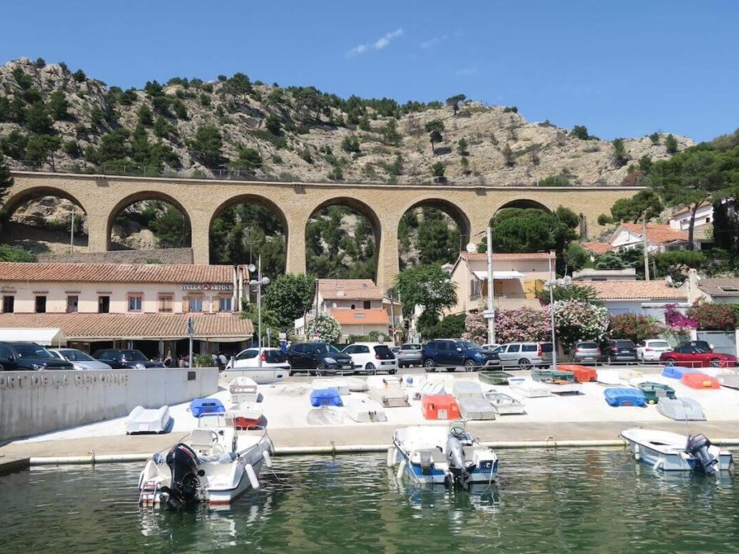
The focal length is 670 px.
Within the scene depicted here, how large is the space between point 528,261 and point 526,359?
16.0 metres

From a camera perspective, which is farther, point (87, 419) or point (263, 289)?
point (263, 289)

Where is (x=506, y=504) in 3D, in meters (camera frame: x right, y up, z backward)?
(2.57, -4.28, -12.72)

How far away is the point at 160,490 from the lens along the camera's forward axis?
12.5 meters

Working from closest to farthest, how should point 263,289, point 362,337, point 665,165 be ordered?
point 362,337 → point 263,289 → point 665,165

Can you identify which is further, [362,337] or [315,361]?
[362,337]

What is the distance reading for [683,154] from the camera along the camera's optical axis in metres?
73.2

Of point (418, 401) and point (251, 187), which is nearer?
point (418, 401)

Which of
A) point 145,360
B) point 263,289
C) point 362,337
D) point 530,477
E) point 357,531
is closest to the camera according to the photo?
point 357,531

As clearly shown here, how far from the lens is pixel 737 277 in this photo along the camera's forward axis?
58.1 m

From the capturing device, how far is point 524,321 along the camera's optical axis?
39.9 m

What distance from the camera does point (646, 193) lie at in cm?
6989

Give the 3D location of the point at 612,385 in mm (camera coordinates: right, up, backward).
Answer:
(9454, -4241, -26552)

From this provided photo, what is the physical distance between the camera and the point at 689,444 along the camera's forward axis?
15301 millimetres

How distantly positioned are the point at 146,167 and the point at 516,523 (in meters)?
65.2

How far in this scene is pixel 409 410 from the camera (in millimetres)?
22683

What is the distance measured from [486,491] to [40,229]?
74.3 m

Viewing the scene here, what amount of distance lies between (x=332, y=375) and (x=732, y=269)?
1764 inches

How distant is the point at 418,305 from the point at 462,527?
137 ft

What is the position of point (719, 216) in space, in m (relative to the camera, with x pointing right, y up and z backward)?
(33.02, 5.73, -64.44)

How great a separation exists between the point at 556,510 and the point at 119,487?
8.69m

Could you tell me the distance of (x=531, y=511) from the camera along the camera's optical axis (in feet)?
40.3

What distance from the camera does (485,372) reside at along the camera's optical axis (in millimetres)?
29689
